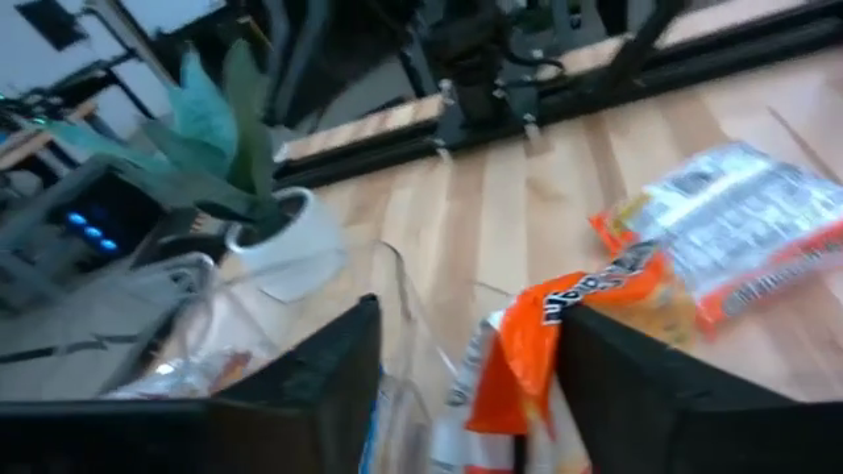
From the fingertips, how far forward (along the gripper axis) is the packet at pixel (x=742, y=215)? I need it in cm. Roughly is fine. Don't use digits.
Sixteen centimetres
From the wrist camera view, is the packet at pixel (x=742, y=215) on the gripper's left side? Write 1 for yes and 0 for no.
0
